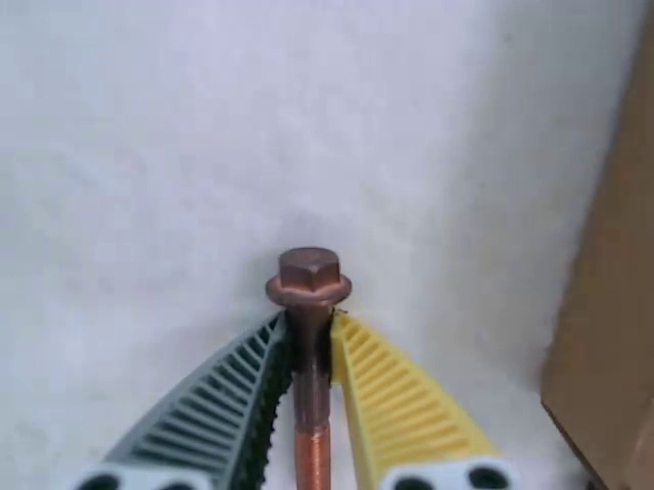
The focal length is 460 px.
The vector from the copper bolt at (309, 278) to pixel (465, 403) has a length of 0.067 m.
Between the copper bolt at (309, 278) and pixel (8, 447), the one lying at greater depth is pixel (8, 447).
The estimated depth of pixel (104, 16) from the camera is 0.115 m.
